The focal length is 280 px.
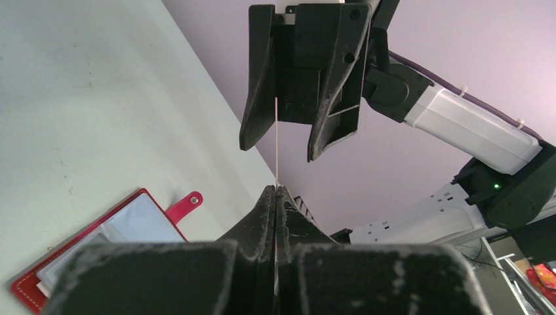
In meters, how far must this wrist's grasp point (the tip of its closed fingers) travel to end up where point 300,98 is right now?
0.129

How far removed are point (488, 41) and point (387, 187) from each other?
0.405 metres

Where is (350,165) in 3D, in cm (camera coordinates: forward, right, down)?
(77.4, 19.5, 1.8)

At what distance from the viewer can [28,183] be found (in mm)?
240

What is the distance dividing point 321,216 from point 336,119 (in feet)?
2.144

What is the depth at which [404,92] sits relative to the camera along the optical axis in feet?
1.004

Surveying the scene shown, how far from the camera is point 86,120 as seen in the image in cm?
32.2

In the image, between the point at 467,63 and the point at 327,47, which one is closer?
the point at 327,47

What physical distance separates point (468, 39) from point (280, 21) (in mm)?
566

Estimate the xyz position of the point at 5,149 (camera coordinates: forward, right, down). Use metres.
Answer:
(0.238, -0.233, -0.008)

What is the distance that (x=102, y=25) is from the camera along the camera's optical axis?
432 millimetres

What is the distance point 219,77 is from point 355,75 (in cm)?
58.8

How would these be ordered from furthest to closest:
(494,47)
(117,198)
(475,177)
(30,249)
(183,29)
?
(183,29), (494,47), (475,177), (117,198), (30,249)

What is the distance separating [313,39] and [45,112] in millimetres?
276

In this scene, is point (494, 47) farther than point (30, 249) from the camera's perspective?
Yes

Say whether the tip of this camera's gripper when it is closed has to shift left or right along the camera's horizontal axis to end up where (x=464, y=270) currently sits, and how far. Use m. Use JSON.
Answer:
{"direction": "right", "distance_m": 0.023}

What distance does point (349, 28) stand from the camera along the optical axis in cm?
20.5

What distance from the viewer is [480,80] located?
0.627 meters

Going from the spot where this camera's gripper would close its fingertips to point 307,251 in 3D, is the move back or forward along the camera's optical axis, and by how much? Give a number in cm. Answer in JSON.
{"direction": "back", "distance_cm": 11.6}

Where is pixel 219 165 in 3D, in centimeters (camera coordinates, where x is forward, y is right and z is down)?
(53.0, -11.3, 1.4)

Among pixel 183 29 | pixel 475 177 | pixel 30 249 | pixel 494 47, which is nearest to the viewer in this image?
pixel 30 249

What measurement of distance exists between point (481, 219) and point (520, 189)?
63mm

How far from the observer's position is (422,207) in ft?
1.470

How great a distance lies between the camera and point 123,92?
0.399 metres

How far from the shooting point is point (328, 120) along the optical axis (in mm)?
202

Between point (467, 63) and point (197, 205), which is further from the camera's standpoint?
point (467, 63)

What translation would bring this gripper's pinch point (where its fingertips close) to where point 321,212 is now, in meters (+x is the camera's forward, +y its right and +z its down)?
(0.687, 0.126, 0.142)
